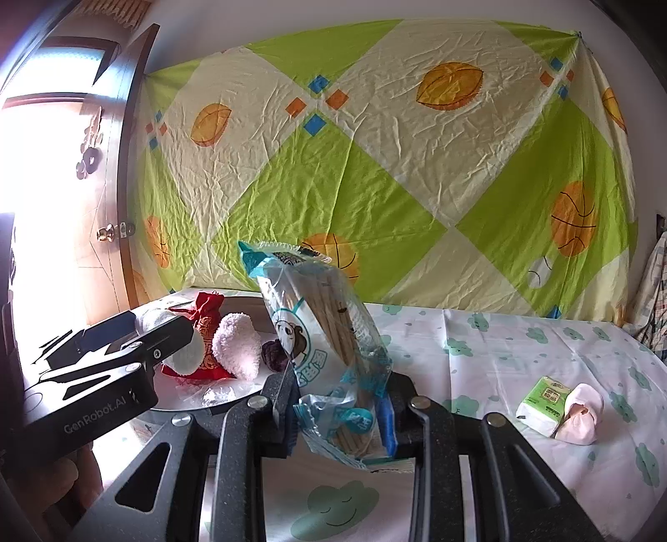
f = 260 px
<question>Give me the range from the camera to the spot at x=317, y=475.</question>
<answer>6.3 in</answer>
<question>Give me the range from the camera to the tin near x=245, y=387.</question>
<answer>9.6 in</answer>
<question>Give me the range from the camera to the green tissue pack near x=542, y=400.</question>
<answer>6.8 in</answer>
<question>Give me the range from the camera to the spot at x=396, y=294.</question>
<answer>20.4 in</answer>
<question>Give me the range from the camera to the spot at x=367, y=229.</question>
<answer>18.6 in</answer>
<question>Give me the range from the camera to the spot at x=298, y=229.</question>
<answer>20.1 in</answer>
